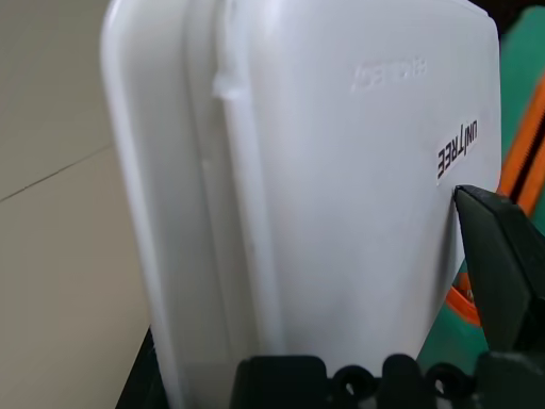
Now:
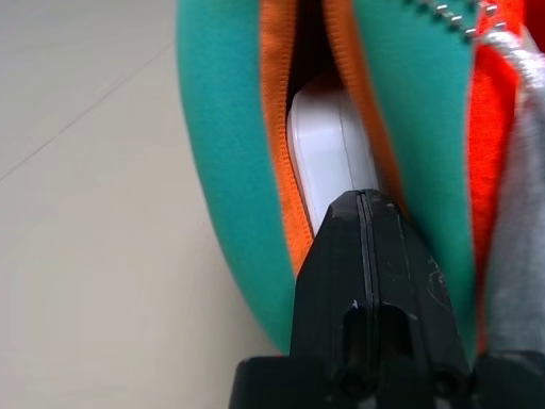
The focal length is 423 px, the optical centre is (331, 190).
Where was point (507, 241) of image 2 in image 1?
out of view
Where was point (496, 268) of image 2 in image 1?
out of view
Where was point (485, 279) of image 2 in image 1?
out of view
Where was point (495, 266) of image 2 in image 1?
out of view
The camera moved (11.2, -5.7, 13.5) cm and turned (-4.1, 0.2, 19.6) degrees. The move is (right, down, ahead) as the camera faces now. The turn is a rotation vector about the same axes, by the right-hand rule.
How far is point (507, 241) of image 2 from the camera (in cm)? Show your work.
Same point in image 1: out of view, so can't triangulate
Depth by eye ≈ 9.9 cm
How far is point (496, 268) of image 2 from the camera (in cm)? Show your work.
Same point in image 1: out of view, so can't triangulate
Depth by eye ≈ 9.8 cm
